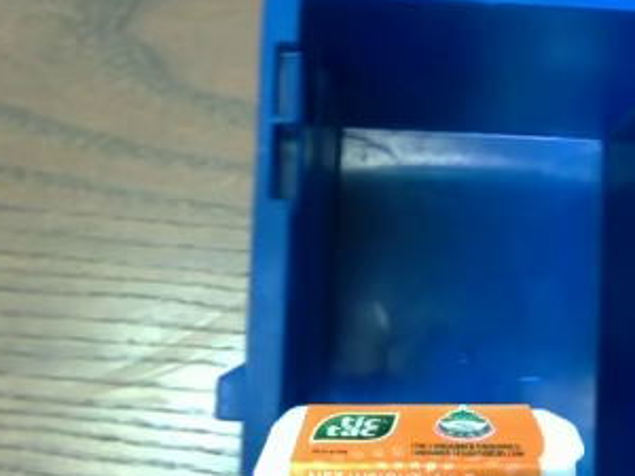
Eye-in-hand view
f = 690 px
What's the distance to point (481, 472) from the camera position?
Point (481, 472) sits about 71 mm away.
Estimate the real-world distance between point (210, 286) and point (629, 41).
Roughly 132 mm in a straight line.
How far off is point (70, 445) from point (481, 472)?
Just about 168 mm.
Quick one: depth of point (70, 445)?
About 208 mm.
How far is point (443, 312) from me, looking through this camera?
Somewhere near 197 mm.
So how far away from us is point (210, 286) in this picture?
Around 209 mm.
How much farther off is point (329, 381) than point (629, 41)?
It's 59 mm deeper.
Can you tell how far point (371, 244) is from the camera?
Roughly 201 mm from the viewpoint.
